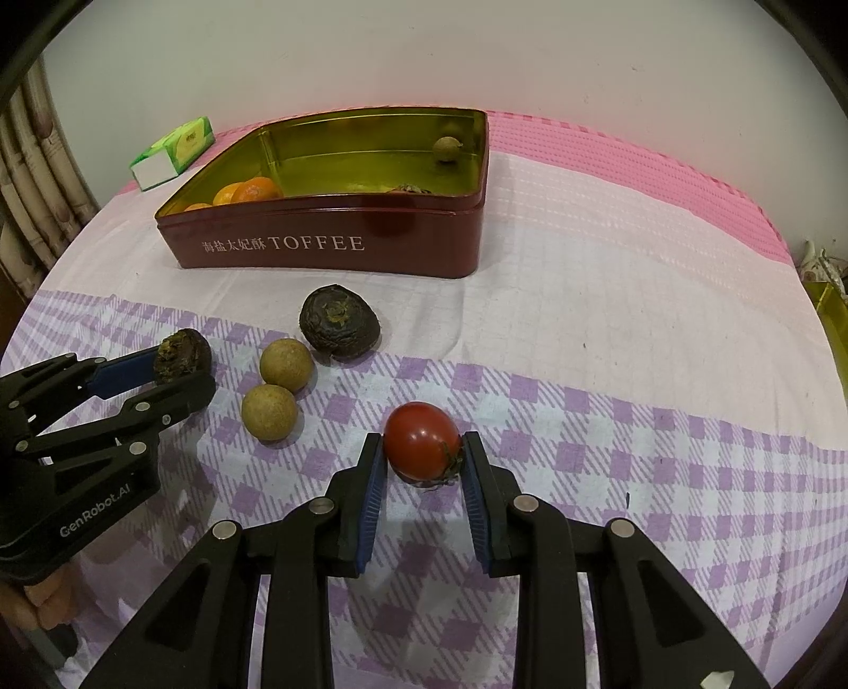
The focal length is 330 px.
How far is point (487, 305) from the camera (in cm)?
16.6
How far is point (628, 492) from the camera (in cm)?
11.2
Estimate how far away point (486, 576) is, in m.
0.100
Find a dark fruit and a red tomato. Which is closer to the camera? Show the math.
Dark fruit: pixel (337, 321), depth: about 13.9 cm
Red tomato: pixel (419, 436), depth: about 10.8 cm
Comparison: 10.8 < 13.9
Closer: red tomato
